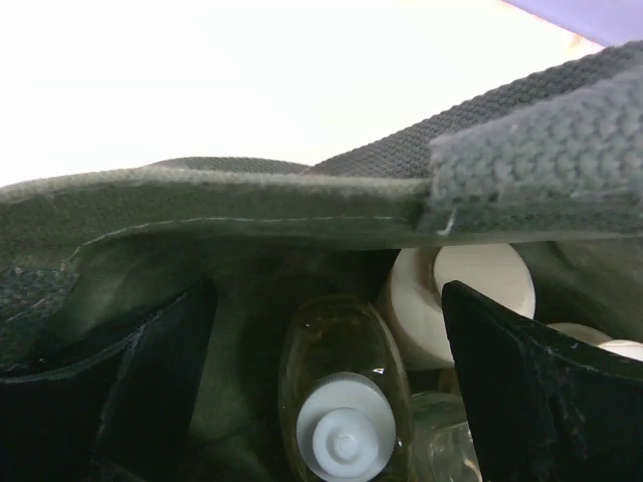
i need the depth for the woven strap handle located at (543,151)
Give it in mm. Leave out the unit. 68
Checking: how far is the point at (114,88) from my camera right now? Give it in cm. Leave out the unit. 38.7
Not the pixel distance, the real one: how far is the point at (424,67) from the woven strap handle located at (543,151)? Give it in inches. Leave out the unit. 14.0
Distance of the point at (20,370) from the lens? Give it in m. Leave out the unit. 0.069
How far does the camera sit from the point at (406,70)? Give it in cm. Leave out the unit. 38.2
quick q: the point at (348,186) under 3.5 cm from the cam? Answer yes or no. No.
